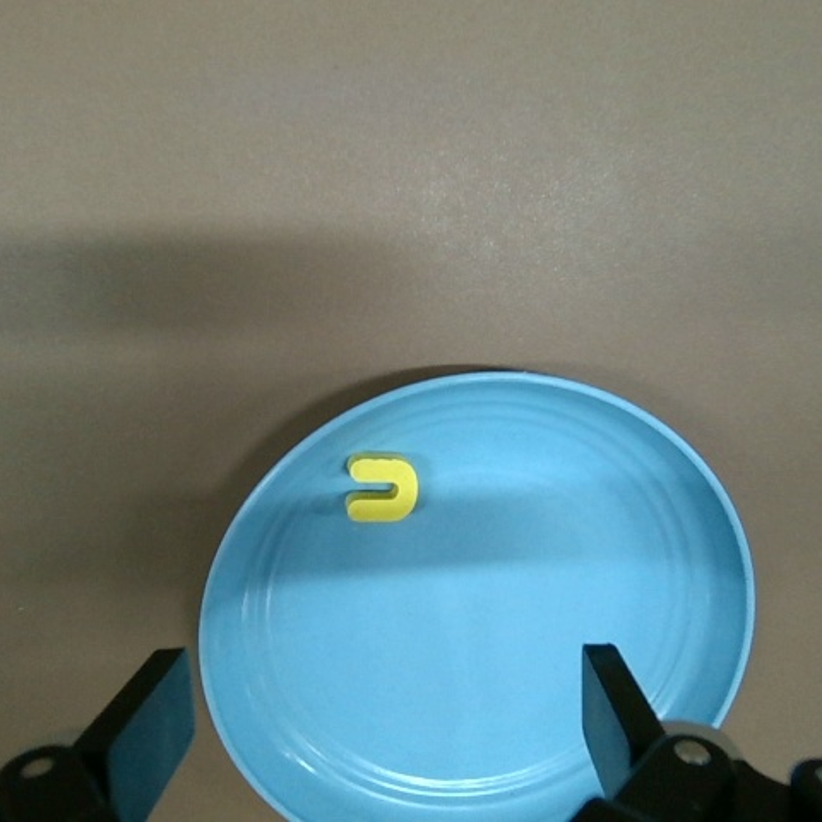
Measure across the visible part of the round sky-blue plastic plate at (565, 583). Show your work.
Actual size ≈ 19.1 cm
Opposite edges: (204, 596), (754, 596)
Apparent size = 754 - 204 = 550 px
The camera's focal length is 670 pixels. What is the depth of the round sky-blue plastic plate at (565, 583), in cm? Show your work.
Distance = focal length × actual size / apparent size = 670 × 19.1 / 550 = 23.3 cm
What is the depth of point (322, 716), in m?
0.25
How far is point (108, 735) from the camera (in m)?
0.11
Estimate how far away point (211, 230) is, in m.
0.21
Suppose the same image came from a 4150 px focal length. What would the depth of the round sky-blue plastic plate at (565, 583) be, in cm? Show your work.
Distance = focal length × actual size / apparent size = 4150 × 19.1 / 550 = 144.1 cm
